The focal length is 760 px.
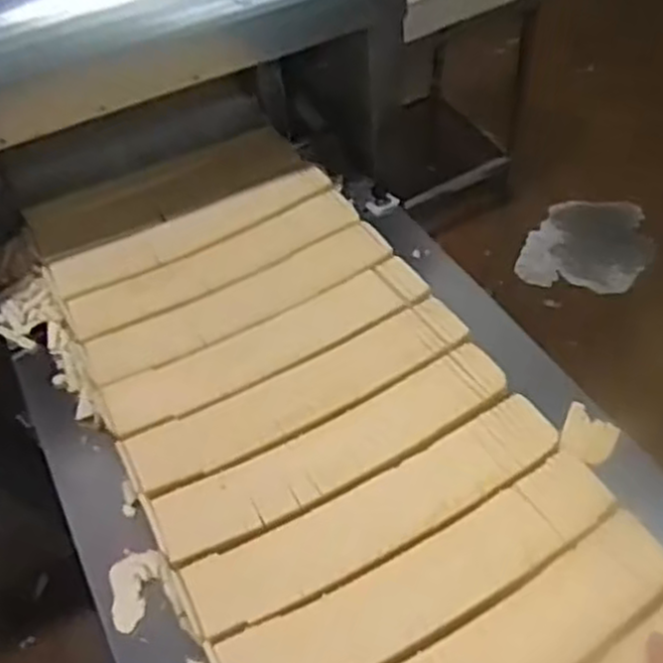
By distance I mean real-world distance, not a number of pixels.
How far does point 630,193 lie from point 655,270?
403mm

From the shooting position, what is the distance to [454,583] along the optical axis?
623 mm

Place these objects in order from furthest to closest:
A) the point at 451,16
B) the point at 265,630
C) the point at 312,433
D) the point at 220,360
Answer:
the point at 451,16 > the point at 220,360 > the point at 312,433 > the point at 265,630

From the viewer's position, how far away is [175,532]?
0.706 meters

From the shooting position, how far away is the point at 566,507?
2.173 ft

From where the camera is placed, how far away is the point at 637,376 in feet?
6.766

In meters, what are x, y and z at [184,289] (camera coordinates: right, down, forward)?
(-0.172, -0.043, 0.951)

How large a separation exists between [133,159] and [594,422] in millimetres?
793

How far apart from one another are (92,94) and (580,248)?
5.687 ft

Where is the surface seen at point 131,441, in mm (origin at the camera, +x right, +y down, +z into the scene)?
(-202, 118, 798)

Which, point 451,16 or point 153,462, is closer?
point 153,462

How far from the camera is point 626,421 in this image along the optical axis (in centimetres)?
194.8

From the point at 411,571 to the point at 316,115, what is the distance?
0.873 m

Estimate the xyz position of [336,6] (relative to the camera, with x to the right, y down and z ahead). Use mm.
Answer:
(13, -383, 983)

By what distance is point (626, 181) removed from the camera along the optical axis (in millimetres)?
2669

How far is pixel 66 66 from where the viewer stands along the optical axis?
0.869 m

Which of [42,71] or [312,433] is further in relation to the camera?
[42,71]

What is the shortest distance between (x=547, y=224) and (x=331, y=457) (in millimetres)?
1832

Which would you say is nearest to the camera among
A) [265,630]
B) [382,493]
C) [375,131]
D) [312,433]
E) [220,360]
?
[265,630]

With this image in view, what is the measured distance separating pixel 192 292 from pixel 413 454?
1.201 feet

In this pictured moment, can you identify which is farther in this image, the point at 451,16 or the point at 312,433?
the point at 451,16

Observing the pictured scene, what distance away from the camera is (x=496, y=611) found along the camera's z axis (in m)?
0.601

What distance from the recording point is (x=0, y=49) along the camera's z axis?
919 millimetres
